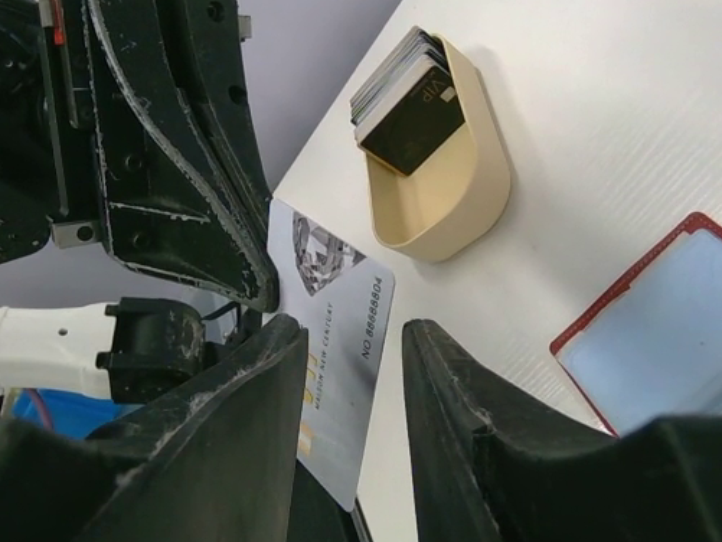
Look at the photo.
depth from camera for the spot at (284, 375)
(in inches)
I'd estimate 4.4 in.
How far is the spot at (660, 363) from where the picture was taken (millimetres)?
The depth is 260 mm.
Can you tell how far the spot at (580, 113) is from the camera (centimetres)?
Depth: 35.8 cm.
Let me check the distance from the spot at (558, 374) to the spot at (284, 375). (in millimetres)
They're about 235 mm apart.
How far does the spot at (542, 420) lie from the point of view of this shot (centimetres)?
It's 7.8 cm away.
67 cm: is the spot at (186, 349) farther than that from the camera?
No.
